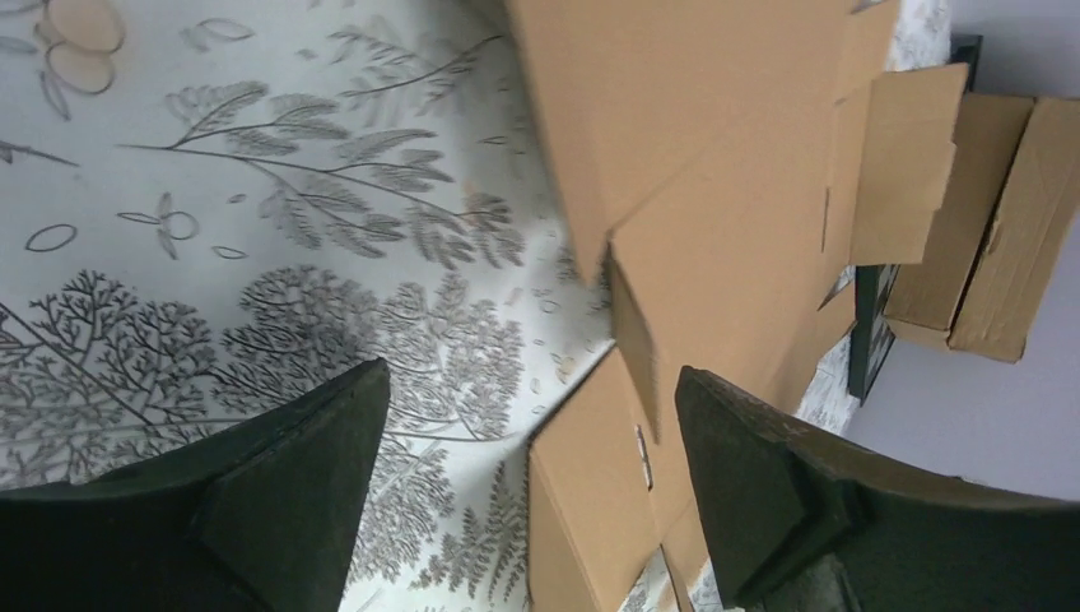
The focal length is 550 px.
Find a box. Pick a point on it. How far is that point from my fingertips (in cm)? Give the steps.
Where the fingertips would meet: at (534, 381), depth ≈ 14.9 cm
Box: at (962, 306), depth ≈ 58.4 cm
Ahead = object depth − fingertip depth = 58.4 − 14.9 = 43.5 cm
Right of the fingertips ≈ 45.5 cm
Down from the fingertips ≈ -2.5 cm
Distance = √(ahead² + right² + down²) = √(43.5² + 45.5² + (-2.5)²) = 63.0 cm
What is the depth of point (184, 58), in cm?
10.3
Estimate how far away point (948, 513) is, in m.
0.05
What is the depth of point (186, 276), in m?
0.11
